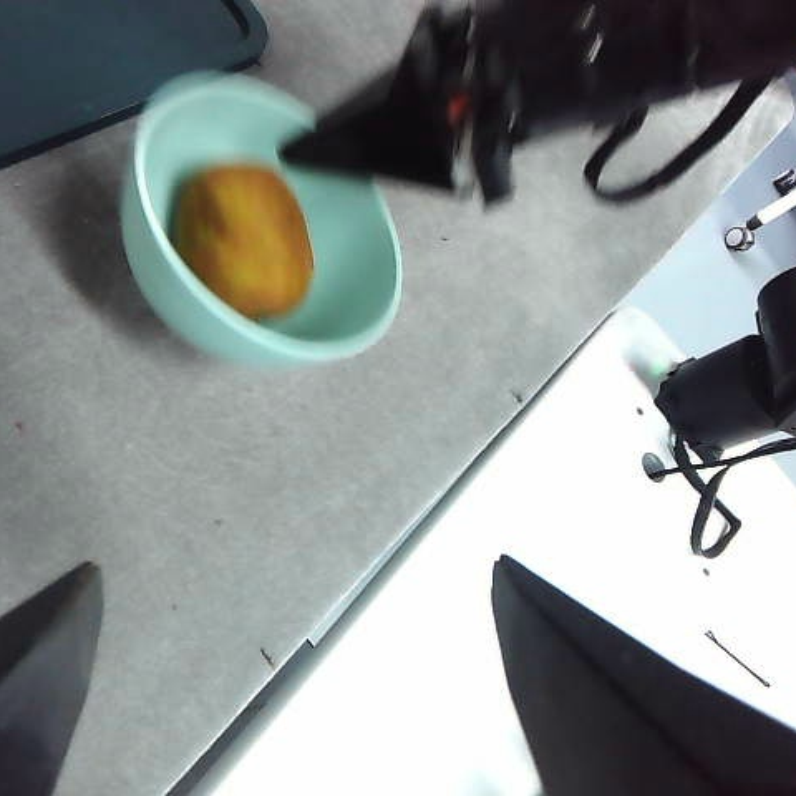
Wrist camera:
How far should the end effector advance along its axis to be level with the golden oval fruit at (x=241, y=239)? Tell me briefly.
=> 22.1 cm in the pointing direction.
which direction should the robot hand go, and how much, to face the golden oval fruit at (x=241, y=239) straight on
Answer in a sentence.
=> Jog 2.6 cm left and 2.2 cm up.
What side-to-side motion aligns the claw with the bowl at (x=335, y=324)? Tell me briefly.
=> Looks like 1.6 cm right.
